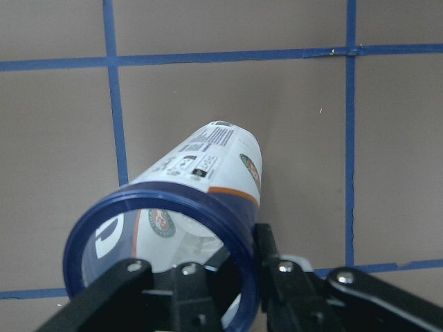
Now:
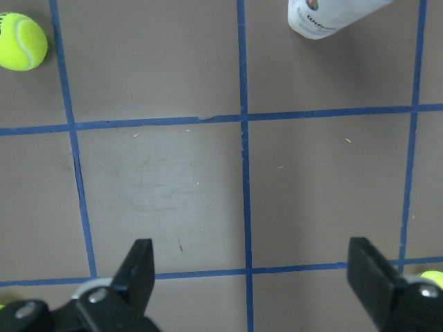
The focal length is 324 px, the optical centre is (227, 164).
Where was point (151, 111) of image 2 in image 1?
[10, 282]
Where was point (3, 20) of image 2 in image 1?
out of view
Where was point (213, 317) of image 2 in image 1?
out of view
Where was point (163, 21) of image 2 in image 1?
[22, 174]
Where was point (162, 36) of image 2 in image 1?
[21, 192]
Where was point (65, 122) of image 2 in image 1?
out of view
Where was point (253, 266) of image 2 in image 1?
out of view
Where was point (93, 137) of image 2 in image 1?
out of view
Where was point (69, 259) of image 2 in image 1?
out of view
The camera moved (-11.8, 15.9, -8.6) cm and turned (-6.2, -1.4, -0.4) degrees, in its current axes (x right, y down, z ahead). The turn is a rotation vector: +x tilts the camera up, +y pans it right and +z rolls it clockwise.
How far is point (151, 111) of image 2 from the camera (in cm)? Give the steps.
Same point in image 1: (10, 282)
Lens distortion: small
Without the rotation = (10, 282) rotated by (6.2, 1.4, 0.4) degrees = (27, 241)
Disparity in y = 241 - 111 = 130 px
Pixels from centre = 241 - 164 = 77 px
Depth = (focal length · move down - pixels from centre · move ahead) / disparity = (324 · 15.9 - 77 · (-8.6)) / 130 = (5151.6 - (-662.2)) / 130 = 5813.8 / 130 = 44.7 cm
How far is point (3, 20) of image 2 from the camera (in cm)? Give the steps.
Same point in image 1: out of view, so can't triangulate
Estimated depth ≈ 36.3 cm
